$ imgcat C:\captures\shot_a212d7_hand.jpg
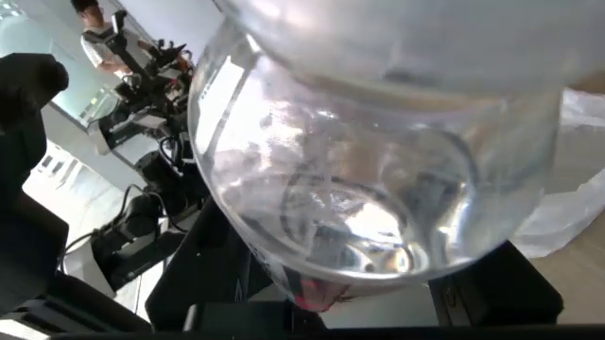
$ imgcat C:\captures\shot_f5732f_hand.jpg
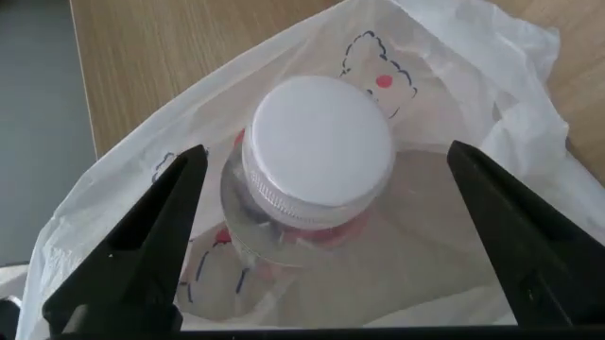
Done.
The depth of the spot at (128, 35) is 0.289 m.
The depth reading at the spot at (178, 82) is 0.279 m.
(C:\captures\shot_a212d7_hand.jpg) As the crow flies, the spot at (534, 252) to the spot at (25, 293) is 0.596 m.
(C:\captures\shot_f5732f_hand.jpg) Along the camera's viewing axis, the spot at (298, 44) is 0.174 m out.
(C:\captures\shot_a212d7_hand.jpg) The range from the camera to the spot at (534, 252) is 0.430 m.
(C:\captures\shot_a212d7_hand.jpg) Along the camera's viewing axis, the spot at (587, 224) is 0.422 m out.
